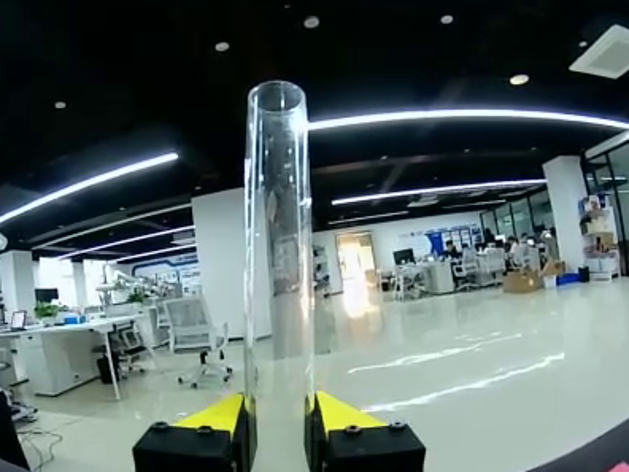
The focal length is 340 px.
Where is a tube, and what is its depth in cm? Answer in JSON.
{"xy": [280, 245], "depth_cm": 10.4}
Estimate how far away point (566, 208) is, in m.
4.82
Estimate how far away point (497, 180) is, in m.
5.33
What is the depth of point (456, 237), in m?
5.55
